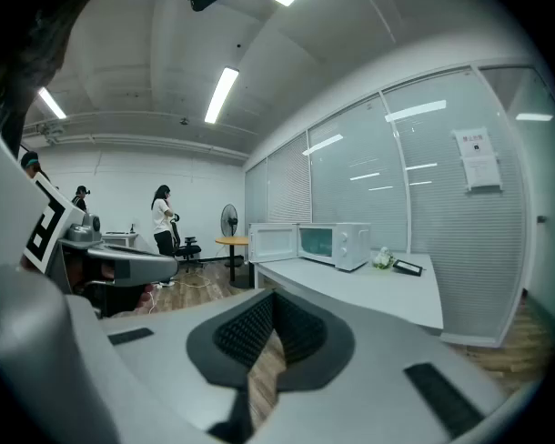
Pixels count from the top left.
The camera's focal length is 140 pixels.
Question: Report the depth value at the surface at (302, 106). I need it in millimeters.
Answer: Approx. 1840 mm.

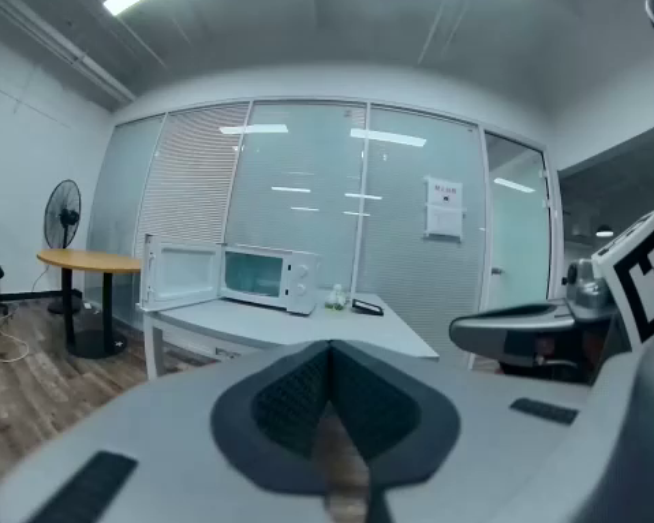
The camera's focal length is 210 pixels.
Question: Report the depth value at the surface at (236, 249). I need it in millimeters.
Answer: Approx. 859 mm.

